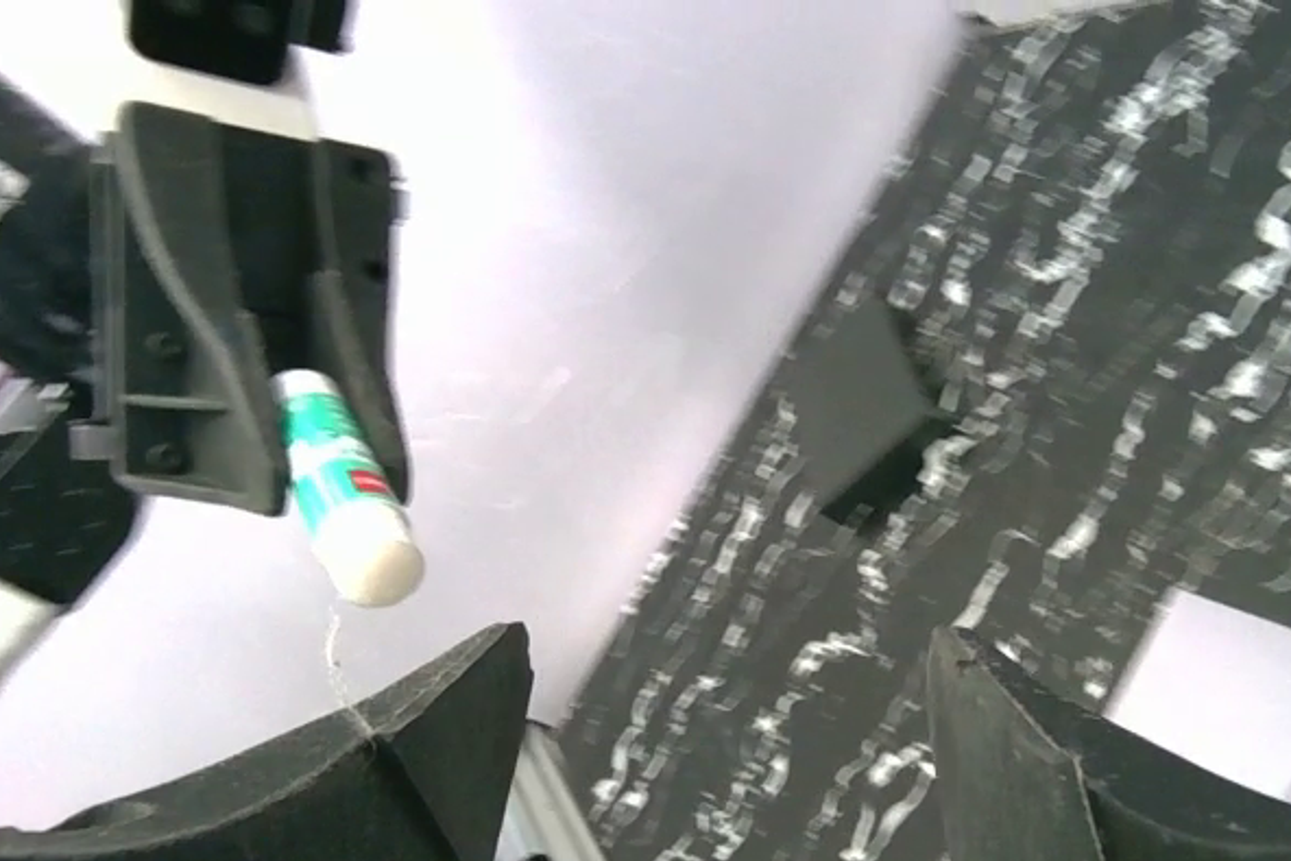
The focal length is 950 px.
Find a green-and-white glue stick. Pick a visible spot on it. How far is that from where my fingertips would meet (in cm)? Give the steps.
Where the fingertips would meet: pixel (721, 645), depth ≈ 14.9 cm
Green-and-white glue stick: pixel (367, 554), depth ≈ 18.9 cm
Ahead = object depth - fingertip depth = 18.9 - 14.9 = 4.0 cm
Right of the fingertips ≈ -7.3 cm
Down from the fingertips ≈ -1.3 cm
Distance = √(ahead² + right² + down²) = √(4.0² + (-7.3)² + (-1.3)²) = 8.4 cm
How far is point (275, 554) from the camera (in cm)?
72.5
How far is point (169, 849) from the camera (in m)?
0.06
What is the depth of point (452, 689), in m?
0.11
